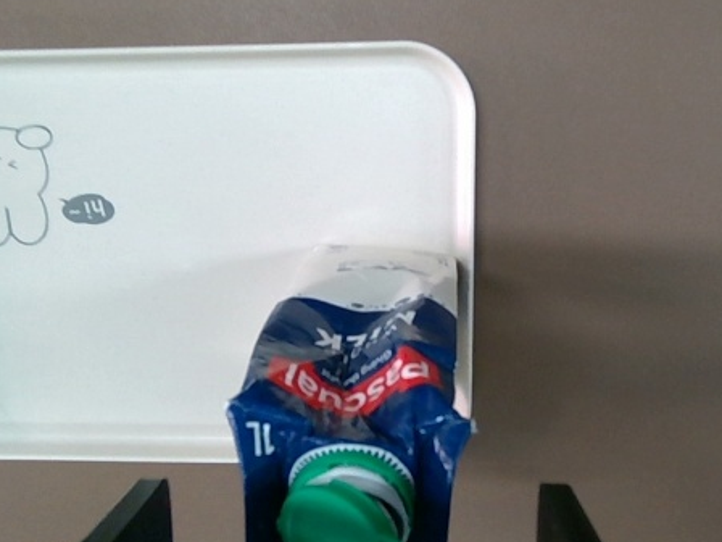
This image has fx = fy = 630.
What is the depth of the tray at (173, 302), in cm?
34.2
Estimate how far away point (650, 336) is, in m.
0.34
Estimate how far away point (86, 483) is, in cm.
36.9
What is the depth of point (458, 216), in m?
0.32
